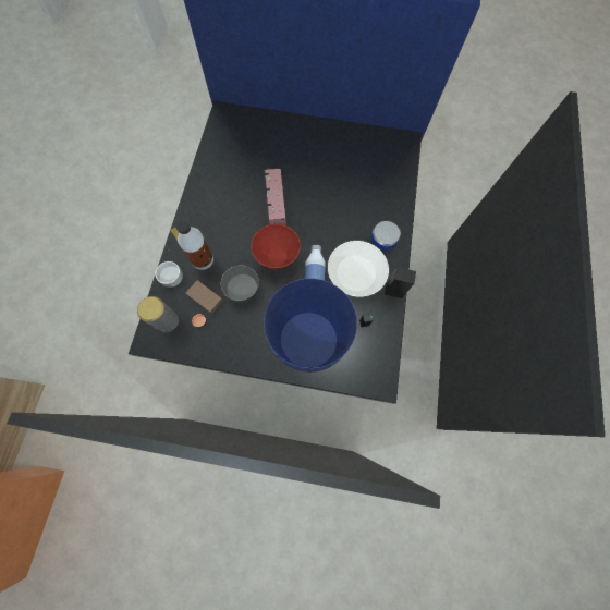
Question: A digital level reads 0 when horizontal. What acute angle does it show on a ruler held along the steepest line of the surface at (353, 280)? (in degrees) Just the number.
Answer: 0

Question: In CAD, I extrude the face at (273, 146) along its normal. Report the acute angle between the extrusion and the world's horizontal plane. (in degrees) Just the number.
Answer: 90

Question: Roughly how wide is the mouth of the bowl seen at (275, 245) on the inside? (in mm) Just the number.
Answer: 133

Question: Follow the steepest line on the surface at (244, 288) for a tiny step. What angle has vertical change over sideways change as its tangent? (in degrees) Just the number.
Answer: 0

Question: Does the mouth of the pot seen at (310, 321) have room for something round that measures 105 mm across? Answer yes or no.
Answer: yes

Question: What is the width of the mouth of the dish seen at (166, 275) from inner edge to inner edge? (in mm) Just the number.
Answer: 63

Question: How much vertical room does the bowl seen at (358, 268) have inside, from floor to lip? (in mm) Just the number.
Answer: 36

